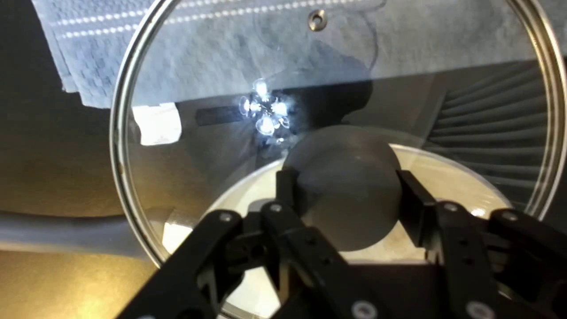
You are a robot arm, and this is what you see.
(1) To bring the white tag located at 158,121 to the lid located at 249,73, should the robot move it toward the left or the right side of the image?
Solution: right
(2) Does the white tag located at 158,121 measure narrower than 3.2 inches?
Solution: yes
(3) Say whether the blue towel located at 229,42 appears up or down from the white tag located at 158,121 in the image.
Solution: up
